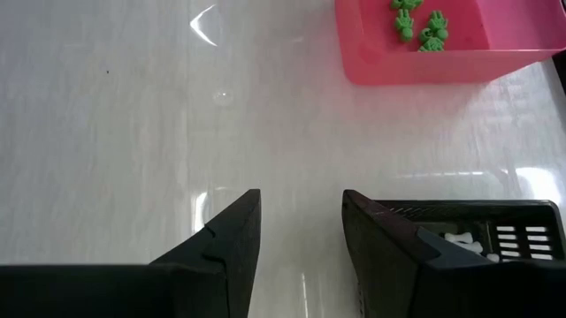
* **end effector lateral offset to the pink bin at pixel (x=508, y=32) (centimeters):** right: 21.9
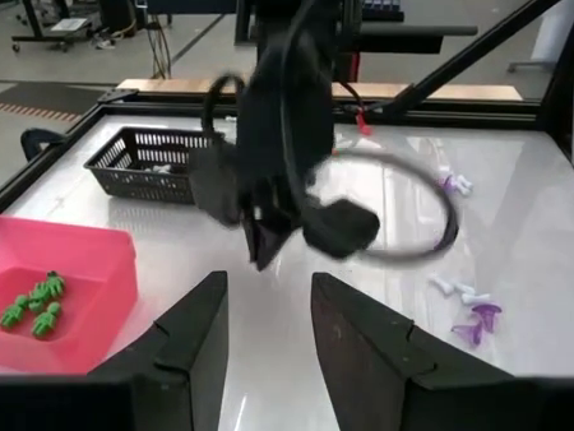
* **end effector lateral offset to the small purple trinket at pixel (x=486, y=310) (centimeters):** right: 21.4
